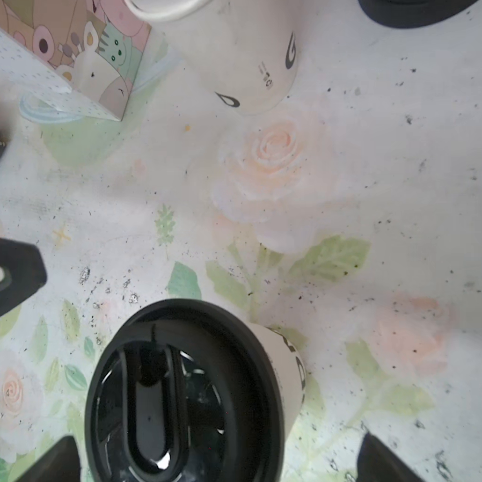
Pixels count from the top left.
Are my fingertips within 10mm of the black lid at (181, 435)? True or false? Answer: False
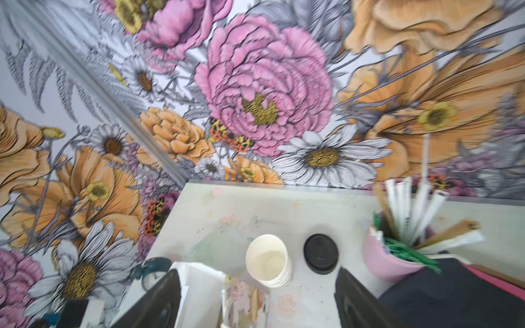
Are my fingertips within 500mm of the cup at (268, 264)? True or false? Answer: True
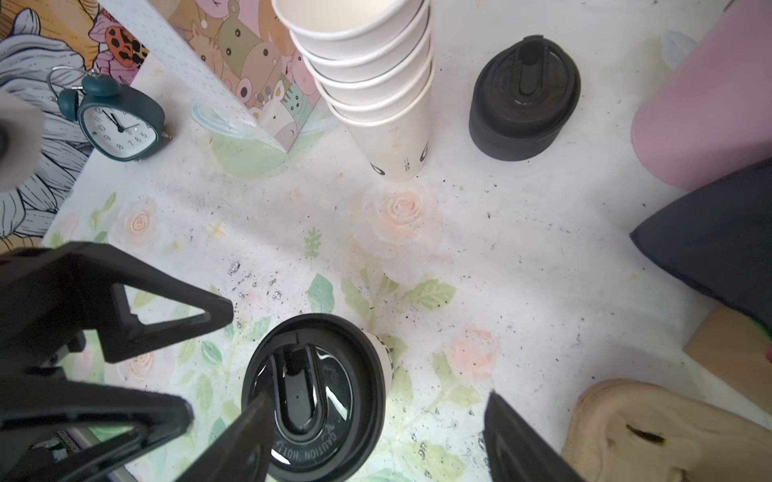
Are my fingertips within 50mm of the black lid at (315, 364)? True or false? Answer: False
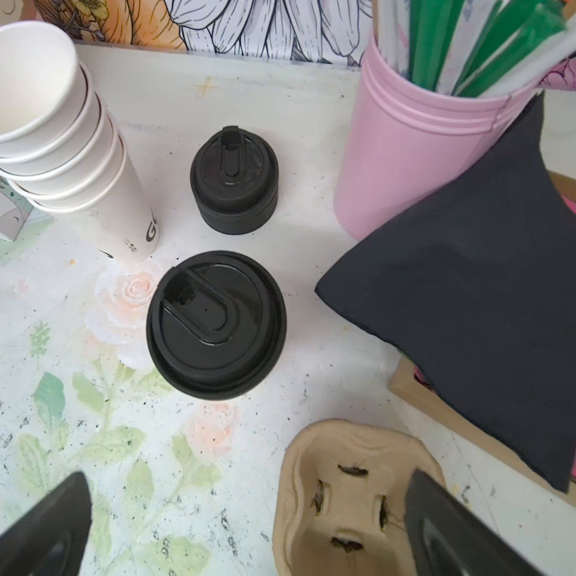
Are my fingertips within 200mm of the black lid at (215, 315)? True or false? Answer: True
